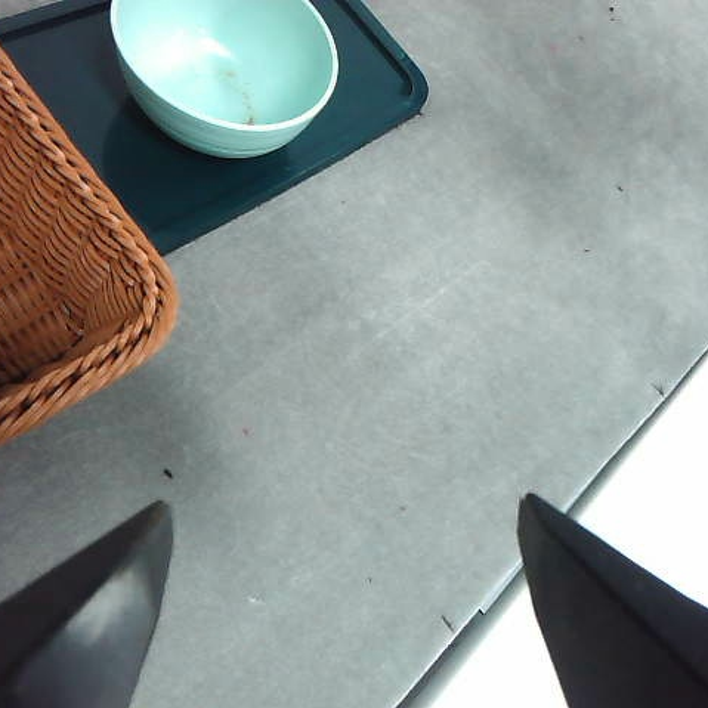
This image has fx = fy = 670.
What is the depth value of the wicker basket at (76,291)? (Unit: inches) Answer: 12.6 inches
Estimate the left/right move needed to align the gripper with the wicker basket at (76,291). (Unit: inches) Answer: left: 5.1 inches
